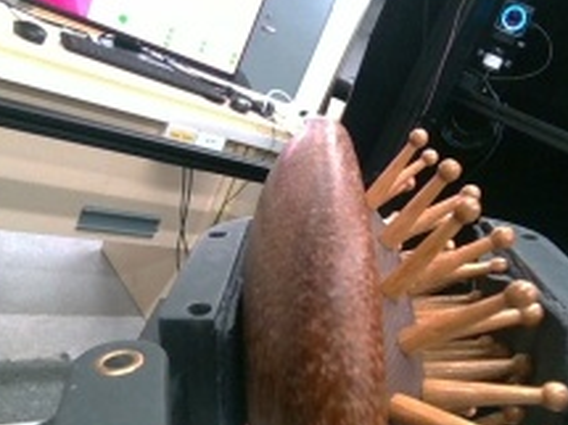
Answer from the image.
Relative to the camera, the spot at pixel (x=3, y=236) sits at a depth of 1.95 meters.
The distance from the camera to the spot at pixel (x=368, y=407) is 0.07 meters.
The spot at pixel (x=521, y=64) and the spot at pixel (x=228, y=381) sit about 1.46 meters from each other.
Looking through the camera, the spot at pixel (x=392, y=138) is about 1.40 meters away.
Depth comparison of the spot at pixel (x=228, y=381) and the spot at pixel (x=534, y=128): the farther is the spot at pixel (x=534, y=128).
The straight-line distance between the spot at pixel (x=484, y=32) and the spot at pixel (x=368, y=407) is 1.45 meters.
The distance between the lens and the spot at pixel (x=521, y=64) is 1.37 meters.
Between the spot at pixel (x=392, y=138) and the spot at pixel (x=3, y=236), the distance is 1.34 meters.
